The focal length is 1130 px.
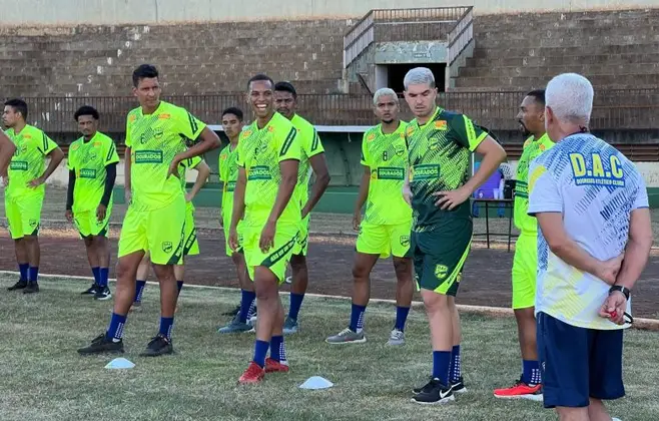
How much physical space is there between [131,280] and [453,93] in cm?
2033

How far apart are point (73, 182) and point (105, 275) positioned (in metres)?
1.26

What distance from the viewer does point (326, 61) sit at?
32.7 m

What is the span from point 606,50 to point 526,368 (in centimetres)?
2424

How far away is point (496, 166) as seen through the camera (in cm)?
752

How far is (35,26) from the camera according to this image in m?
39.4

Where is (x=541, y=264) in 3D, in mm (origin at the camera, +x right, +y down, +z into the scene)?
(942, 238, 5043)

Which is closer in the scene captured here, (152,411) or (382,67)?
(152,411)

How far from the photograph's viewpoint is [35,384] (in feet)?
25.6

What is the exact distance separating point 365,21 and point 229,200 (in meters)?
21.4

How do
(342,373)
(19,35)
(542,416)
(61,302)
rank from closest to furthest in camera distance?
(542,416) → (342,373) → (61,302) → (19,35)

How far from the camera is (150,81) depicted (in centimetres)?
928

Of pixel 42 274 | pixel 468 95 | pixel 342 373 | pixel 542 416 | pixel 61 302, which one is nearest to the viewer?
pixel 542 416

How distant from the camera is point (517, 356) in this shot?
8.96m

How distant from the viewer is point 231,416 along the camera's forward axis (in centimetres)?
688

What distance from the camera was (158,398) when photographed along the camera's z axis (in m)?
7.33

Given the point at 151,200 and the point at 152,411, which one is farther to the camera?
the point at 151,200

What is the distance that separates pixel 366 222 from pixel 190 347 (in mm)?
1955

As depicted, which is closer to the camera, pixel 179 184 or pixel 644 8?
pixel 179 184

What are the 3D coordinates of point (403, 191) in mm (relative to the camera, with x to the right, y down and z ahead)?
(545, -137, 8398)

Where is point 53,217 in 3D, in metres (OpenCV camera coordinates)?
(-5.76, 0.14, 23.67)

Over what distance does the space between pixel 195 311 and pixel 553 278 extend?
23.1 feet

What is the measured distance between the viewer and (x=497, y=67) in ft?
101
